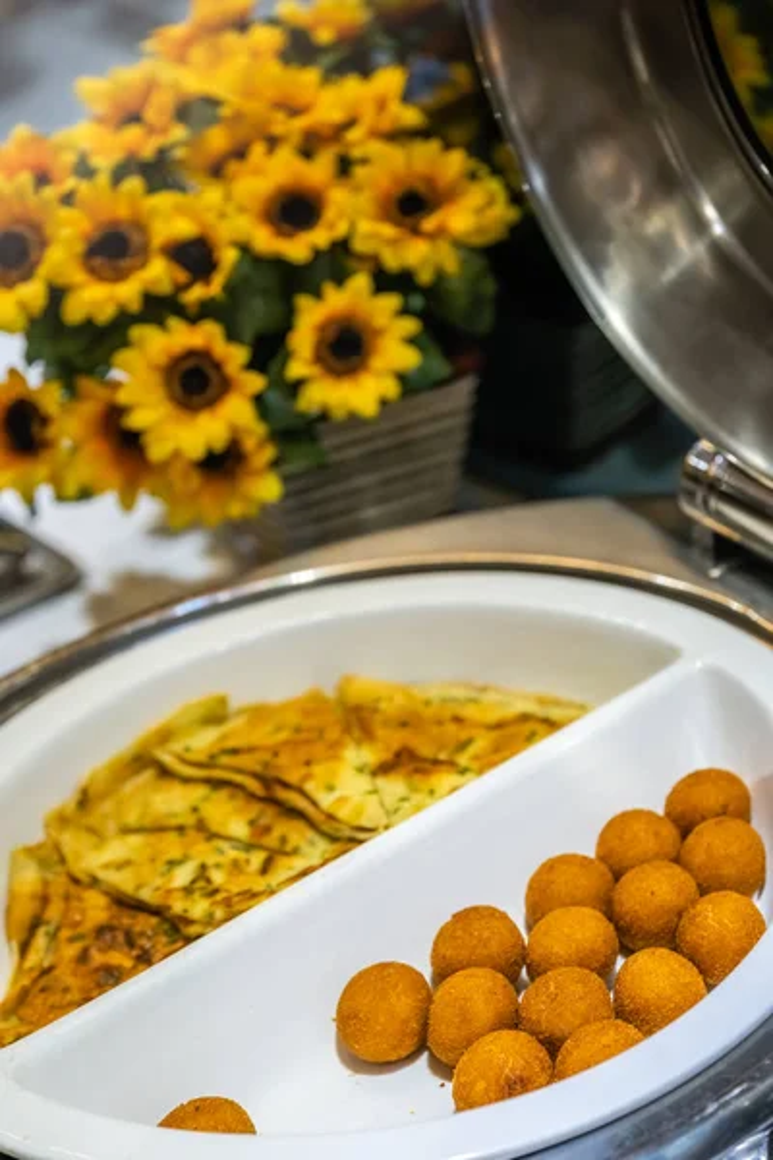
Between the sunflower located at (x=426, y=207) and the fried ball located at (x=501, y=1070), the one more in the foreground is the fried ball.
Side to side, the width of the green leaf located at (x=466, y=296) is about 42 millimeters.
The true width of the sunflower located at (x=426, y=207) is 82 millimeters.
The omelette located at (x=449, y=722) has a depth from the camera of 883 millimeters.
